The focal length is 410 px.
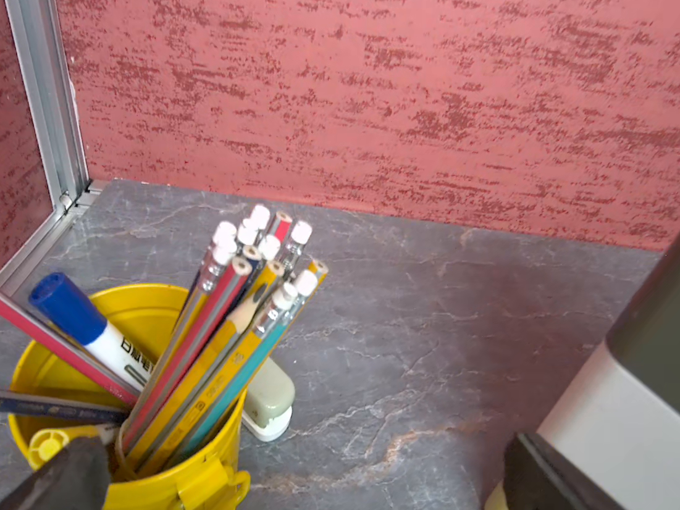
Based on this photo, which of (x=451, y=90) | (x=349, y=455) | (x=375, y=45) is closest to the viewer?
(x=349, y=455)

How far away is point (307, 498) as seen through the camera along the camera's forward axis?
0.860ft

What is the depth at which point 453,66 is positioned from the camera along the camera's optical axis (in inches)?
17.16

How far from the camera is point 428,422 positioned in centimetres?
31.6

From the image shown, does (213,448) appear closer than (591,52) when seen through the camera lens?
Yes

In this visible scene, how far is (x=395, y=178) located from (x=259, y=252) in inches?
15.59

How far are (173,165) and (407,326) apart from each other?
0.33 metres

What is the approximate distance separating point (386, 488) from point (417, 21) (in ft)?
1.25

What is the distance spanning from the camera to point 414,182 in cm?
51.8

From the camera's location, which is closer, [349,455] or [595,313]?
[349,455]

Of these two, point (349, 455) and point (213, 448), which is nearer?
point (213, 448)

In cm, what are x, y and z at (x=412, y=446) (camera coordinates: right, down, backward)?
(4.7, 12.0, -30.1)

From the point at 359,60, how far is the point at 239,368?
0.36m

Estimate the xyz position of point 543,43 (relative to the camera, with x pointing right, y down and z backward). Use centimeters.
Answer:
(20.5, -20.2, -42.7)

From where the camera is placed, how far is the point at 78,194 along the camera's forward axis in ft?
1.55

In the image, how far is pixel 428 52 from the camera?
0.42 metres

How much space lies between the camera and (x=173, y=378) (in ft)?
0.50

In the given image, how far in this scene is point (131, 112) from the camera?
0.45m

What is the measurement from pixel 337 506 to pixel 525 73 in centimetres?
41.7

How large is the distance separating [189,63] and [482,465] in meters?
0.43

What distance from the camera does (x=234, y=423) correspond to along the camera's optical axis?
16.8 centimetres

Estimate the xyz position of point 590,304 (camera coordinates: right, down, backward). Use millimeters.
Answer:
(252, 44, -454)

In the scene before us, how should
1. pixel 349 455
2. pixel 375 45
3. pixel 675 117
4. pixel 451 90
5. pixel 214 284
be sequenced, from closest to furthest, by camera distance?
pixel 214 284, pixel 349 455, pixel 375 45, pixel 451 90, pixel 675 117
